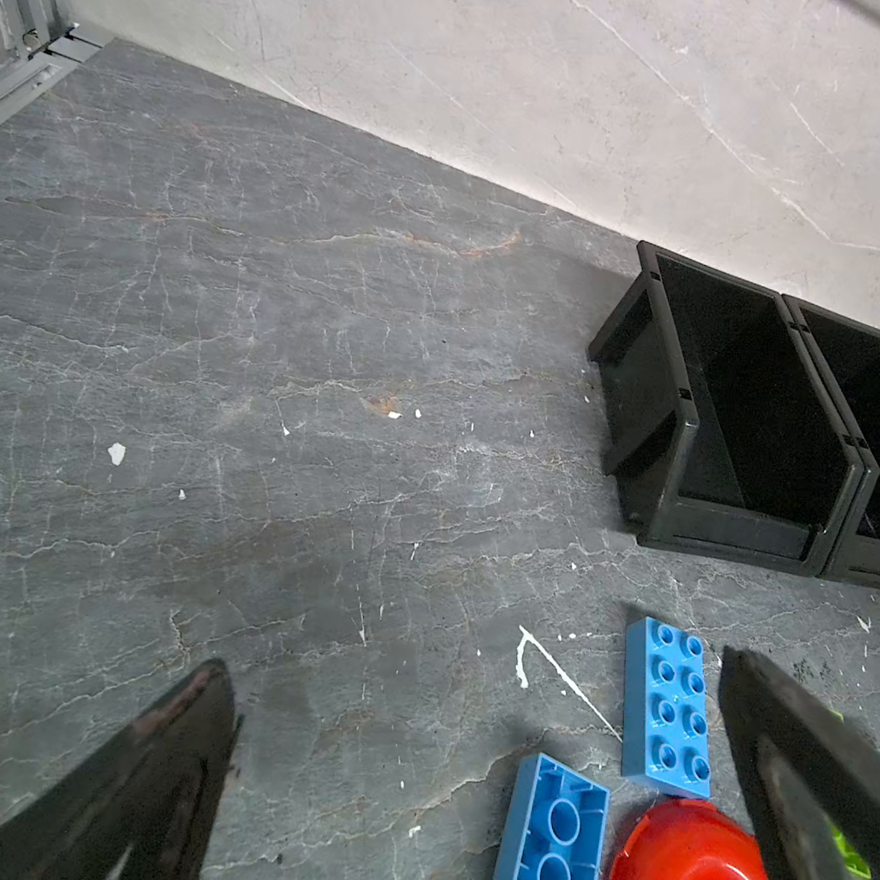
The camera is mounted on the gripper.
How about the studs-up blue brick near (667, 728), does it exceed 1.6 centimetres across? yes
